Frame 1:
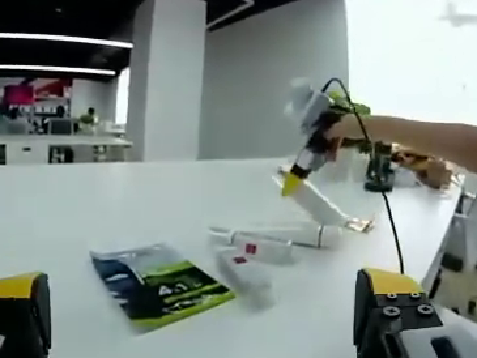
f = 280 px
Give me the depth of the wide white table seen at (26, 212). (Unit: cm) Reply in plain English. 42 cm from the camera.
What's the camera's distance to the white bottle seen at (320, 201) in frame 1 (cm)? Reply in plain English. 47 cm, roughly.
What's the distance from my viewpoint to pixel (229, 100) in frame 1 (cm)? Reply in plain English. Around 375 cm.
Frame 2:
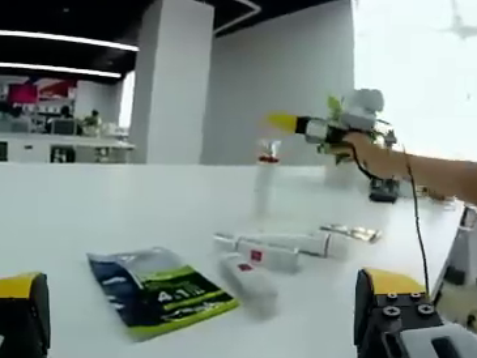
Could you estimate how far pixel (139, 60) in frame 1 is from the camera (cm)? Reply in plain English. The depth is 284 cm.
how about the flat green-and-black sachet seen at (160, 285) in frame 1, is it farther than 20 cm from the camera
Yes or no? yes
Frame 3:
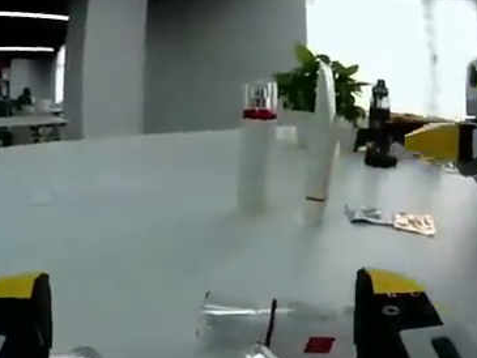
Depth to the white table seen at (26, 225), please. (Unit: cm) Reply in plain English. The depth is 25 cm.
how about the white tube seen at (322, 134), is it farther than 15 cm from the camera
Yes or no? yes
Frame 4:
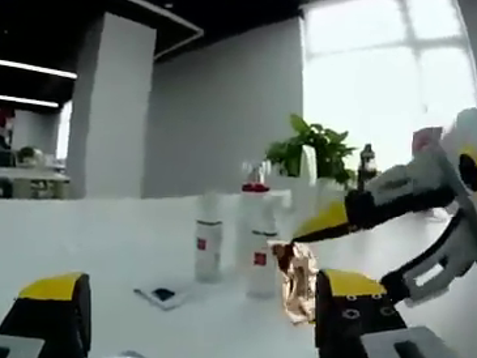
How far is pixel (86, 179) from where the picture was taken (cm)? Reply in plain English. Estimated at 241 cm.
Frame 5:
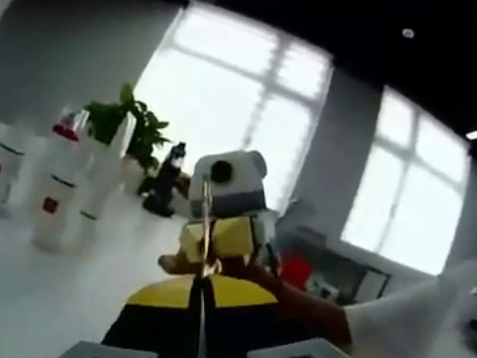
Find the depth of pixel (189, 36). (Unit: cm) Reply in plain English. The camera is 244 cm from pixel (189, 36).
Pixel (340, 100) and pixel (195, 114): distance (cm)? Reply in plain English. I'd say 142 cm.
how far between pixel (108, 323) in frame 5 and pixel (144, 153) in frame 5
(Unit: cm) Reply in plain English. Looks like 90 cm.
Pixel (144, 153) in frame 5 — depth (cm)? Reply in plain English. Roughly 102 cm from the viewpoint.
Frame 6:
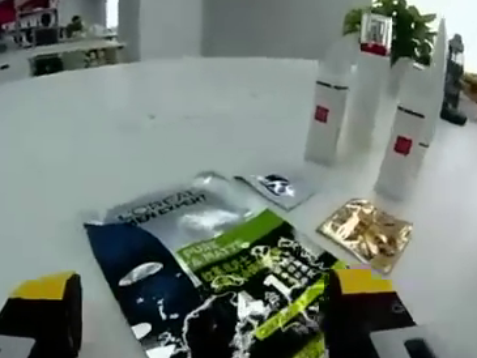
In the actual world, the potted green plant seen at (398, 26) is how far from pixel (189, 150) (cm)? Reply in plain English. They're about 84 cm apart.
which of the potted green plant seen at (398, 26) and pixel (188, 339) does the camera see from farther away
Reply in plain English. The potted green plant seen at (398, 26), by depth.
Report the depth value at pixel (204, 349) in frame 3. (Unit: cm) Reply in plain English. 14 cm or so.
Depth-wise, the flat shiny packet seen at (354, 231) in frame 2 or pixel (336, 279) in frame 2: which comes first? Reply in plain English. Pixel (336, 279) in frame 2 is closer to the camera.
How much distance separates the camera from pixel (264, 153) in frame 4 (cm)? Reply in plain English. I'd estimate 276 cm.
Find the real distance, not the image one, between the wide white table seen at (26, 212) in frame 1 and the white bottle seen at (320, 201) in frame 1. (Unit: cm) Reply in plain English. Close to 56 cm.
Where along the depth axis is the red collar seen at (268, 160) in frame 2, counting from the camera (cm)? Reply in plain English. 59 cm from the camera.
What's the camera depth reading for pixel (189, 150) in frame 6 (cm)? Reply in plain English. I'd estimate 29 cm.
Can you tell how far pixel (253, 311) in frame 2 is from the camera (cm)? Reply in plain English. Its depth is about 26 cm.
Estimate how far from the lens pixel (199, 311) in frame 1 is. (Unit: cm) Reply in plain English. Depth: 25 cm.
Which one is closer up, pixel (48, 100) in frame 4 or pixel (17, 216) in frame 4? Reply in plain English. It's pixel (17, 216) in frame 4.
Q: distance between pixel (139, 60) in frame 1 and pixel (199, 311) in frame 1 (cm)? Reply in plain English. Approximately 318 cm.
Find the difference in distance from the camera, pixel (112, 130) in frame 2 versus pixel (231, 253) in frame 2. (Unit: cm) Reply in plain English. by 415 cm
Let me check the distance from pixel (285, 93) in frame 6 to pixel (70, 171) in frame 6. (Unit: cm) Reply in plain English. Around 48 cm, point to point.
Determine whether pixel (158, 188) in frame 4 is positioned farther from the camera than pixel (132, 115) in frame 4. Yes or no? yes
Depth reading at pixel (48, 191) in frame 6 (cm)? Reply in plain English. Roughly 19 cm.
